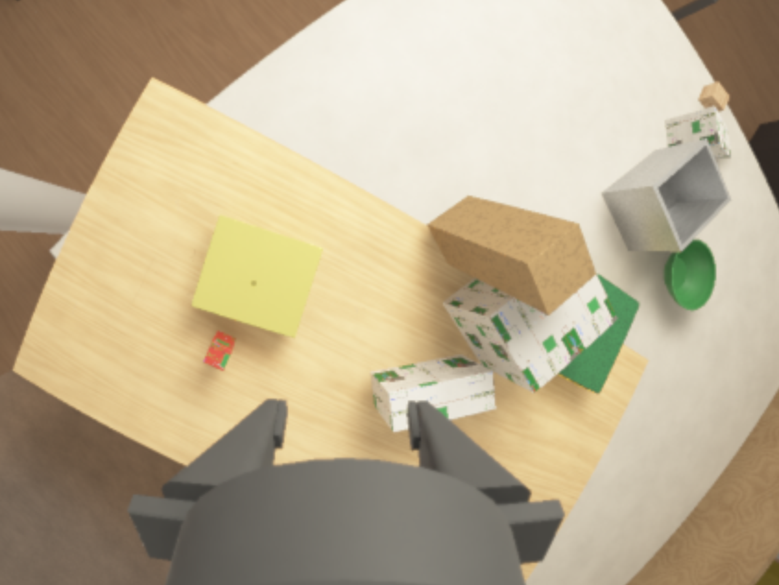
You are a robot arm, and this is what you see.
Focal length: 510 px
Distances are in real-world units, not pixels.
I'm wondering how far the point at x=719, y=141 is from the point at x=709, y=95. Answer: approximately 5.0 inches
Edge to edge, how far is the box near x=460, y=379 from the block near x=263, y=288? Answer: approximately 3.4 inches
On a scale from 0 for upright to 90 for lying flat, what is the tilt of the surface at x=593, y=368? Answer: approximately 90 degrees
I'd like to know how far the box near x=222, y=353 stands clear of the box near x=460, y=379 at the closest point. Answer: approximately 5.2 inches
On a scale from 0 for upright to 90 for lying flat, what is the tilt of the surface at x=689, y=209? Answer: approximately 0 degrees
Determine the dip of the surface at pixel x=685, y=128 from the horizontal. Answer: approximately 90 degrees
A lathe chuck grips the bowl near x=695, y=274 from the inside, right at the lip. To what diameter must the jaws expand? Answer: approximately 3.2 inches
